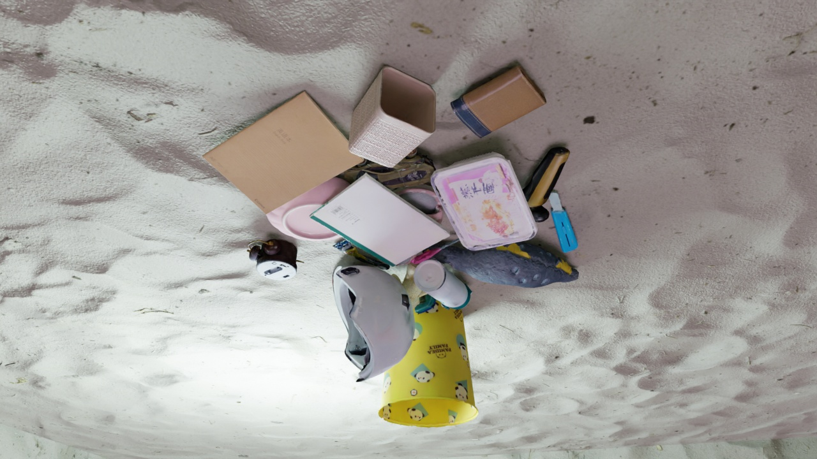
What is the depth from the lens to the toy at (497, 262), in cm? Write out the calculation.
Opposite edges: (437, 260), (566, 261)
Actual size across the line of sight ≈ 26.4 cm
Apparent size = sqrt((566 - 437)^2 + (261 - 260)^2) = 129 px
Focal length ≈ 590 px
Distance = focal length * actual size / apparent size = 590 * 26.4 / 129 = 120.7 cm
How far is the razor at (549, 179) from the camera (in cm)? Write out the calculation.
Opposite edges: (561, 146), (535, 221)
Actual size across the line of sight ≈ 13.5 cm
Apparent size = sqrt((561 - 535)^2 + (221 - 146)^2) = 79 px
Distance = focal length * actual size / apparent size = 590 * 13.5 / 79 = 100.8 cm
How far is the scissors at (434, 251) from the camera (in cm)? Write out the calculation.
Opposite edges: (410, 263), (459, 240)
Actual size across the line of sight ≈ 10.5 cm
Apparent size = sqrt((459 - 410)^2 + (263 - 240)^2) = 54 px
Distance = focal length * actual size / apparent size = 590 * 10.5 / 54 = 114.7 cm
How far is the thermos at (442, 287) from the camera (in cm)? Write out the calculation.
Opposite edges: (416, 265), (467, 304)
Actual size across the line of sight ≈ 13.6 cm
Apparent size = sqrt((467 - 416)^2 + (304 - 265)^2) = 64 px
Distance = focal length * actual size / apparent size = 590 * 13.6 / 64 = 125.4 cm
